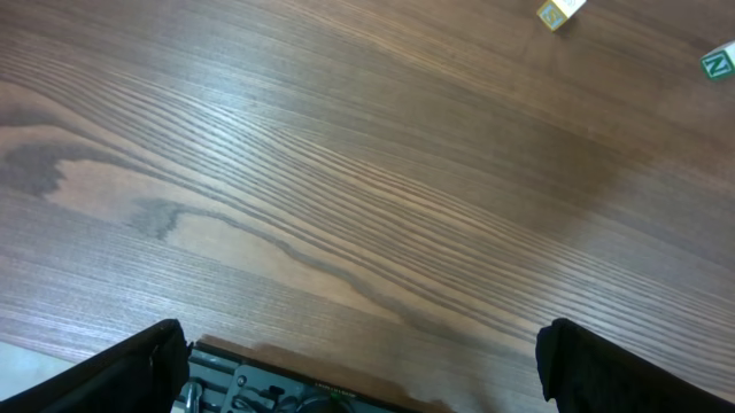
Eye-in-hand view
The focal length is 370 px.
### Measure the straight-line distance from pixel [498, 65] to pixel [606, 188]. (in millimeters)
189 millimeters

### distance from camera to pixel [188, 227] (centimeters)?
38.9 centimeters

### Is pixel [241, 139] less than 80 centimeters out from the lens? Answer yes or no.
yes

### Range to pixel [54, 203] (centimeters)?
37.9 centimeters

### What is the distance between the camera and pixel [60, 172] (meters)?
0.380 meters

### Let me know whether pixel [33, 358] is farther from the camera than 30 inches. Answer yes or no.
no

